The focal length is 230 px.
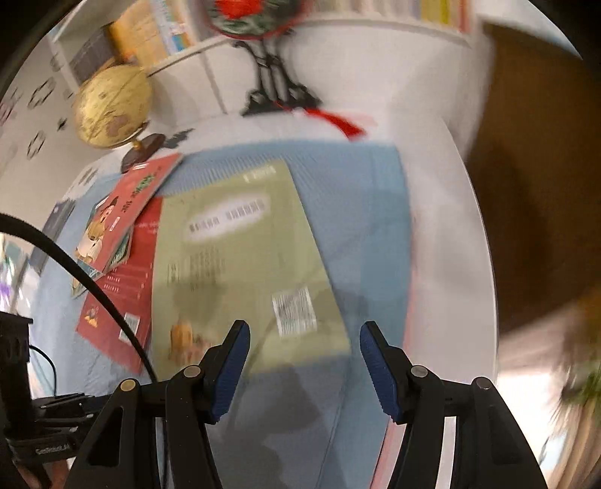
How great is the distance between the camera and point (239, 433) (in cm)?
14.2

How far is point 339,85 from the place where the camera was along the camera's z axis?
32.3cm

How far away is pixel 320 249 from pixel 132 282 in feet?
0.727

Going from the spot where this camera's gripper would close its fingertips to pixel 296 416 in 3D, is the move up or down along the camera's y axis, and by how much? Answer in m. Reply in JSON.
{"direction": "down", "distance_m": 0.074}

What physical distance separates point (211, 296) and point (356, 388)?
143 millimetres

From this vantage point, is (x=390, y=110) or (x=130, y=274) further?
(x=390, y=110)

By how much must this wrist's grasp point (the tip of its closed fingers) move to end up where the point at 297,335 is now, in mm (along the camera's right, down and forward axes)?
(-5, 16, 43)

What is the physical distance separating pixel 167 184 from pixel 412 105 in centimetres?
44.5

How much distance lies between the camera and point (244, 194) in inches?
9.74

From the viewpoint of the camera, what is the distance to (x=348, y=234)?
207mm

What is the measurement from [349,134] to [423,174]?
0.410 ft

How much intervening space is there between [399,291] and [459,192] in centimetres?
16.4

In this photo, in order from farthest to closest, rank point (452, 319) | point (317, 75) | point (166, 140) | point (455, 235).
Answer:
point (166, 140) > point (317, 75) > point (455, 235) > point (452, 319)

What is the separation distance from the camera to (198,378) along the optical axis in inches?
2.74

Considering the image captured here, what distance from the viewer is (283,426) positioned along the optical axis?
143 millimetres

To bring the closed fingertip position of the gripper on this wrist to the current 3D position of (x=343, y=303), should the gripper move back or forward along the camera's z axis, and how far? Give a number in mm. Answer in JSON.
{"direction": "forward", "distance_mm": 49}

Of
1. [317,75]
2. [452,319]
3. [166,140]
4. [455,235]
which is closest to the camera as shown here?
[452,319]

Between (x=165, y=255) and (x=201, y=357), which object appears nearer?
(x=201, y=357)

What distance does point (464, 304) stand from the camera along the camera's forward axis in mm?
169

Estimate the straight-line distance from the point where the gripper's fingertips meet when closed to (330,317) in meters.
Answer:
0.050

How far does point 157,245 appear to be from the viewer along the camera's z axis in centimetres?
23.6

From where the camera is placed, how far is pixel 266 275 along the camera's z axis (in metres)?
0.198

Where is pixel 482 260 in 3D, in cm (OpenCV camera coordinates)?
(18.3, -0.6, 18.4)

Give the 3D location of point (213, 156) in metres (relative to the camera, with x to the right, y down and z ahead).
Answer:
(-0.140, -0.171, 0.313)

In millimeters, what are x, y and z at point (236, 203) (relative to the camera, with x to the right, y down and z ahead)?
(-74, -70, 243)

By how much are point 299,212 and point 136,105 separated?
42.4cm
